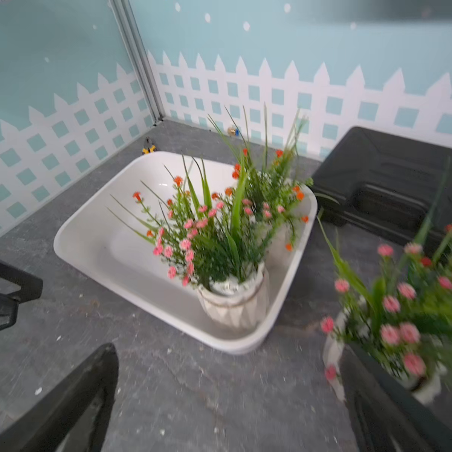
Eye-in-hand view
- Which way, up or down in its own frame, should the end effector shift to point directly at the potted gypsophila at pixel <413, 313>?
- down
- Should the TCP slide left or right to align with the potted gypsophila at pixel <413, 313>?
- right
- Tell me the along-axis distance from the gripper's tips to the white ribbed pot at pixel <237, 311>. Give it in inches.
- 5.8 inches
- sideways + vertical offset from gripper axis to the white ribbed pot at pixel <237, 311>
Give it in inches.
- right 0.2 inches, down 4.8 inches
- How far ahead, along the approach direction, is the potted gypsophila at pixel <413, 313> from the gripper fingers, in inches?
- 2.7 inches
